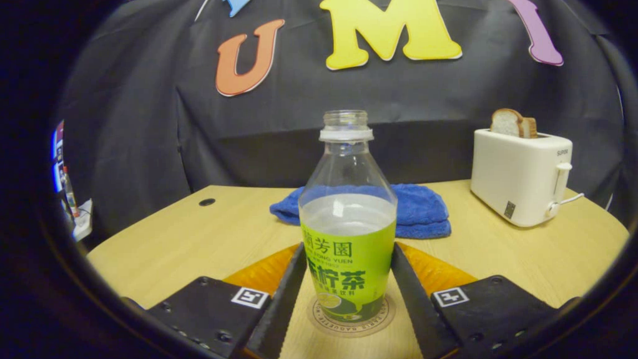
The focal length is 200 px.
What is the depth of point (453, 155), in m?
0.453
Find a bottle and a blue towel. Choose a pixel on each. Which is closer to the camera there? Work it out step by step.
Bottle: at (346, 201), depth ~ 10.1 cm
Blue towel: at (421, 221), depth ~ 28.5 cm
Compare the depths: 10.1 < 28.5
Closer: bottle
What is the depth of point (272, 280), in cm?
8.3
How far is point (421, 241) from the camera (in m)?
0.266
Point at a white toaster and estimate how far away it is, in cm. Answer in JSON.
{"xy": [521, 165], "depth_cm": 22.4}
